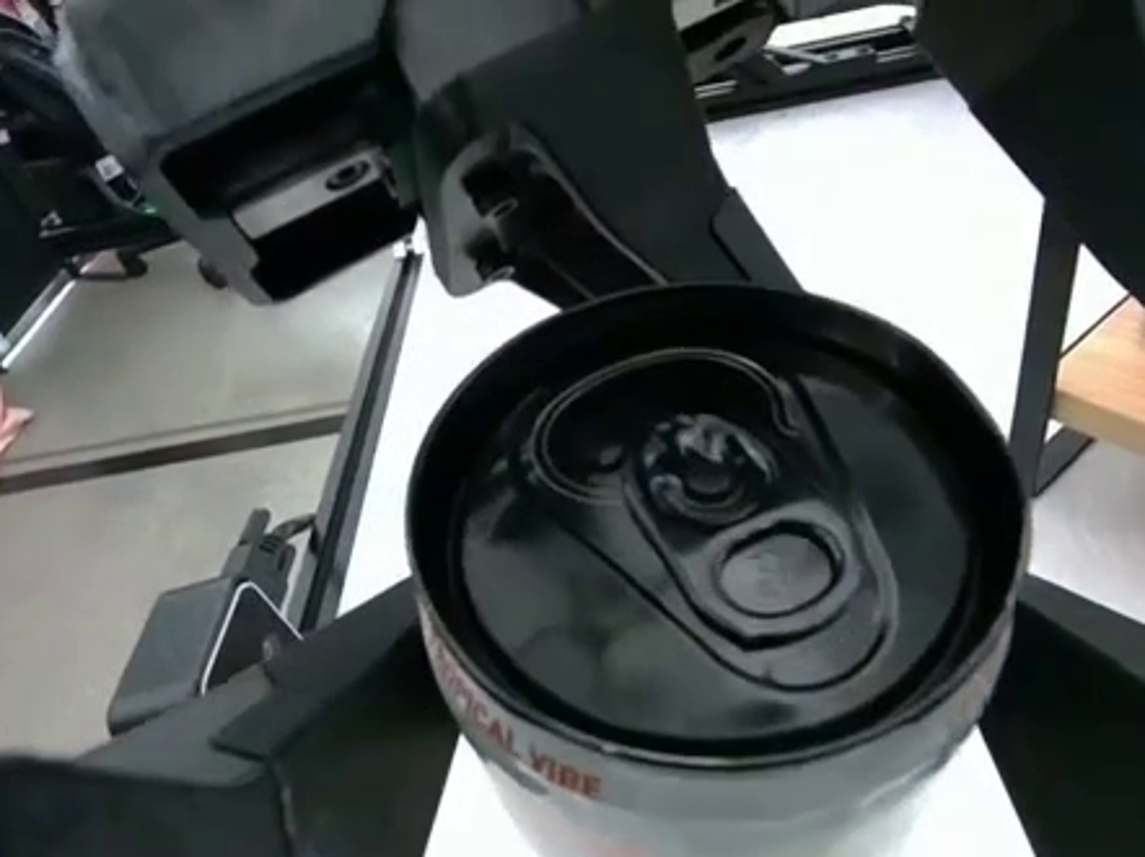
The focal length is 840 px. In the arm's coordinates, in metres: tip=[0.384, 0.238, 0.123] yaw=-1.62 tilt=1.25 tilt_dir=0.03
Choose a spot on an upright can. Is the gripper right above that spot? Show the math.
Upright can: at (718, 560)
Going straight down, the gripper lands at: (721, 603)
Error right in the image: about 0.003 m
Error up in the image: about -0.021 m (measured in the arm's xy plane; from this camera angle, the point appears above the landing spot)
Image right, in the arm's axes = (cos(yaw), sin(yaw)) = (cos(-1.62), sin(-1.62)) = (-0.049, -0.999)
Image up, in the arm's axes = (-sin(yaw), cos(yaw)) = (0.999, -0.049)
Move = error right * image right + error up * image up = 0.003 * (-0.049, -0.999) + (-0.021) * (0.999, -0.049) = (-0.021, -0.002) m
New position = tip + move = (0.384, 0.238) + (-0.021, -0.002) = (0.363, 0.236) m
Distance to move = sqrt((-0.021)^2 + (-0.002)^2) = 0.021 m
Lined up (within 0.02 m)? 0.021 >= 0.02, so no
